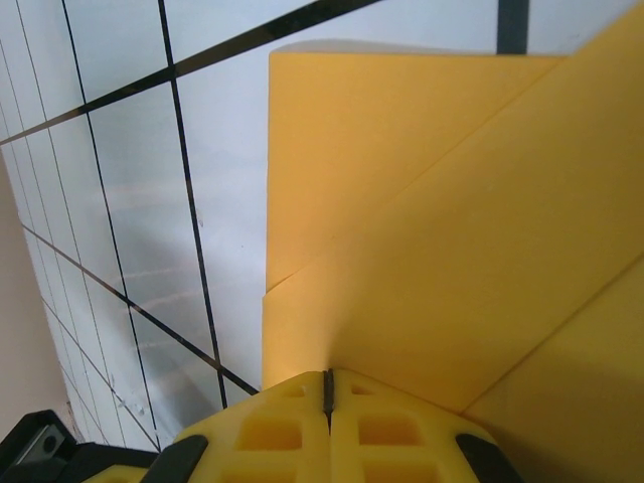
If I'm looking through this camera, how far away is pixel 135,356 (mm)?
232
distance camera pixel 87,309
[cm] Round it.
31
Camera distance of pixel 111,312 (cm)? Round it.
25
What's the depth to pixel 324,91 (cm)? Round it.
8
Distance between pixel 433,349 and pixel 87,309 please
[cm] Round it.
32
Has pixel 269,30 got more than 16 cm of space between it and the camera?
No
